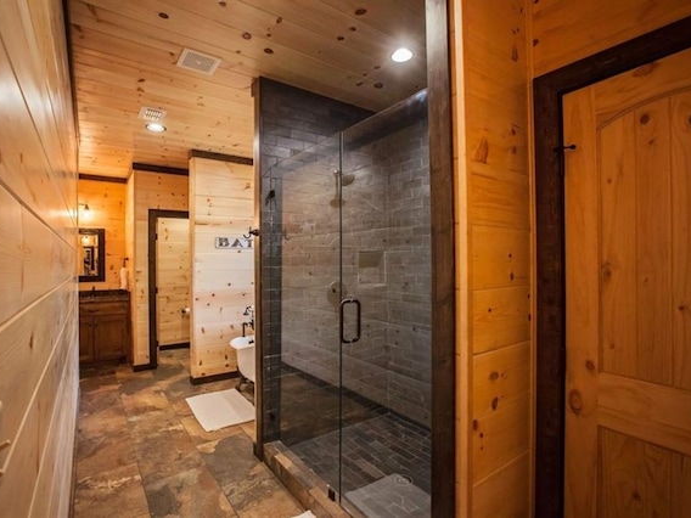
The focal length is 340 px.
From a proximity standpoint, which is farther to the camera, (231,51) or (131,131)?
(131,131)

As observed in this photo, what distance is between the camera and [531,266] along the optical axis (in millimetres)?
1413

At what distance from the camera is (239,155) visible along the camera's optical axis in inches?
169

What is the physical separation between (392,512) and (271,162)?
243 cm

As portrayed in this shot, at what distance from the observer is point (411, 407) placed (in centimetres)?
292

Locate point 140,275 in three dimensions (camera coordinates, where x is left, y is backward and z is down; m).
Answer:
(2.81, -4.60, 0.22)

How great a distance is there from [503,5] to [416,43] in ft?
3.10

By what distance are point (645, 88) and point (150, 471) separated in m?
3.39

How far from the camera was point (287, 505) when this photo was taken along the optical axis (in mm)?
2114

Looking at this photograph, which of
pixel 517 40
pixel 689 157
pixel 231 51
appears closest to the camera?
pixel 689 157

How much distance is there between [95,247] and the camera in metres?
5.10

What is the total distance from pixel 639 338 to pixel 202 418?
3.31 m

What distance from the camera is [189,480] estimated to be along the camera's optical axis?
2.32 metres

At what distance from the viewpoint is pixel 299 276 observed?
2840 mm

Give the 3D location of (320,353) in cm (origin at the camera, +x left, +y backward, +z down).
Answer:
(21, -289, 79)

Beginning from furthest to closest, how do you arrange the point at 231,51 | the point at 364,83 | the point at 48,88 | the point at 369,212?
the point at 369,212, the point at 364,83, the point at 231,51, the point at 48,88

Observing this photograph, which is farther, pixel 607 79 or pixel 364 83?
pixel 364 83

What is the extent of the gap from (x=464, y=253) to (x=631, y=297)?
602 mm

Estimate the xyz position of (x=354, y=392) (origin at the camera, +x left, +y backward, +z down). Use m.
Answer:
(-0.08, -3.06, 1.18)

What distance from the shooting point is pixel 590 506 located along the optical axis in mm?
1268

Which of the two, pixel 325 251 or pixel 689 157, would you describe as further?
pixel 325 251

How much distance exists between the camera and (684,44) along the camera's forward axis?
108 centimetres

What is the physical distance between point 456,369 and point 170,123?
3.38 meters
